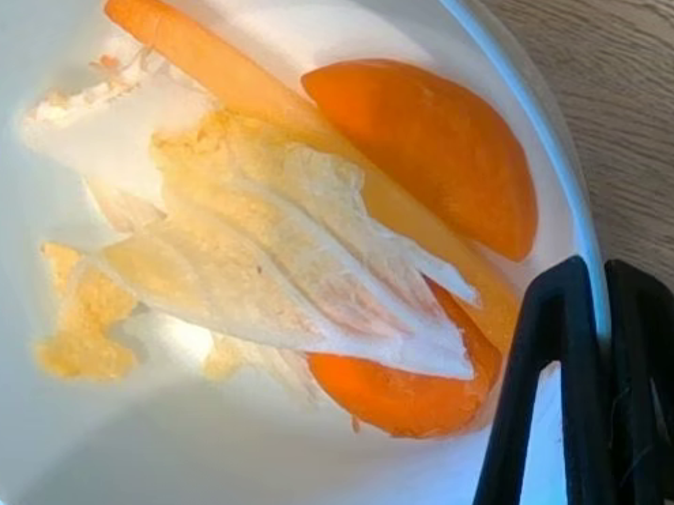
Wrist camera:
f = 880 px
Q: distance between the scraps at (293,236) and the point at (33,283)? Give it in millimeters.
51

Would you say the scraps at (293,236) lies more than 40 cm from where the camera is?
No

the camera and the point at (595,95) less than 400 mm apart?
No

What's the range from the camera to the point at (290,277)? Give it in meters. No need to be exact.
0.15

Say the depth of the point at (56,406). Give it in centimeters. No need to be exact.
17

